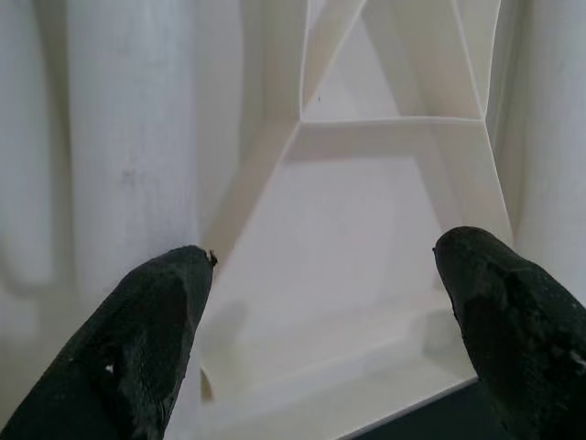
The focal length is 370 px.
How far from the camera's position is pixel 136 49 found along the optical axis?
0.088 metres

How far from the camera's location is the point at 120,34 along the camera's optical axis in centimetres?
8.6

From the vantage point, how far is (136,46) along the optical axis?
8.8 cm

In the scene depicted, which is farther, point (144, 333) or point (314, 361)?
point (314, 361)

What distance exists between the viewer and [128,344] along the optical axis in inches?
2.49

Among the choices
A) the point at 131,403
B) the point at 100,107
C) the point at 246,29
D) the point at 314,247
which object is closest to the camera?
the point at 131,403

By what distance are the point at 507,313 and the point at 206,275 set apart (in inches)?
2.59

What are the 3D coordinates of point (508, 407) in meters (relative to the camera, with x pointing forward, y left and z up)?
(0.070, -0.040, -0.035)

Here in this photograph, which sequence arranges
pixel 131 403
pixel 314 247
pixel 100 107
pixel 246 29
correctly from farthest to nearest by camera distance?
pixel 314 247 → pixel 246 29 → pixel 100 107 → pixel 131 403

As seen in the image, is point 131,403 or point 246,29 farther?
point 246,29

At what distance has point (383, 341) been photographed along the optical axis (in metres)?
0.212

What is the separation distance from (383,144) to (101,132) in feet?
0.407

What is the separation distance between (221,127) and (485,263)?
0.306 feet

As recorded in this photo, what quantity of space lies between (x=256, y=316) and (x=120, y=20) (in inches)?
4.93

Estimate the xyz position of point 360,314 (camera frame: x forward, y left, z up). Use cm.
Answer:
(20.2, -3.6, -5.3)

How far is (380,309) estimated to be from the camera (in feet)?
0.679

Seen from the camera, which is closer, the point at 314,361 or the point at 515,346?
the point at 515,346

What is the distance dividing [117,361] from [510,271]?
7.1cm

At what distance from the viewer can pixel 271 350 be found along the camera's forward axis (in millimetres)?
180

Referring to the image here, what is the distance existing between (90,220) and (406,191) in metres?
0.149

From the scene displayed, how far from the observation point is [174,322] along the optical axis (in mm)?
79

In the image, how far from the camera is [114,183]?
0.299ft

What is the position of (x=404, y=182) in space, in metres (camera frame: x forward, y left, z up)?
(0.192, -0.057, 0.016)
